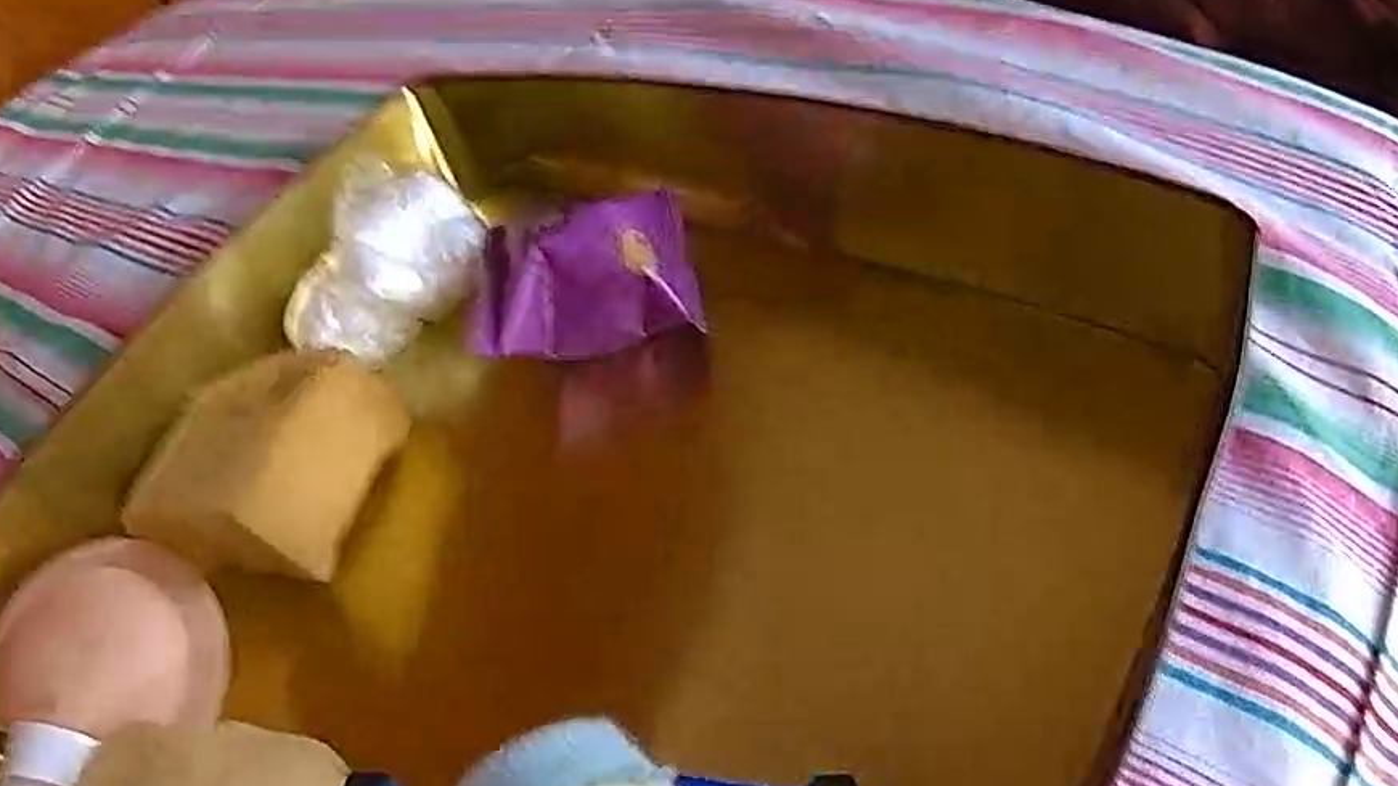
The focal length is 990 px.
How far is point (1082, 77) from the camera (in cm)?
29.7
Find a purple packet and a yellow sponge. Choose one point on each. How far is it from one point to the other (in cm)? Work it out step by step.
Purple packet: pixel (588, 280), depth ≈ 24.8 cm
Yellow sponge: pixel (267, 468), depth ≈ 23.8 cm
Gap in the image plane ≈ 9.4 cm
Depth gap = 24.8 - 23.8 = 1.0 cm
Distance = √(gap in the image plane² + depth gap²) = √(9.4² + 1.0²) = 9.5 cm
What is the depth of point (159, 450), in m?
0.271
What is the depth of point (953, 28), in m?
0.333
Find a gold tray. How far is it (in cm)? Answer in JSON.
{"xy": [884, 526], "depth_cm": 22.1}
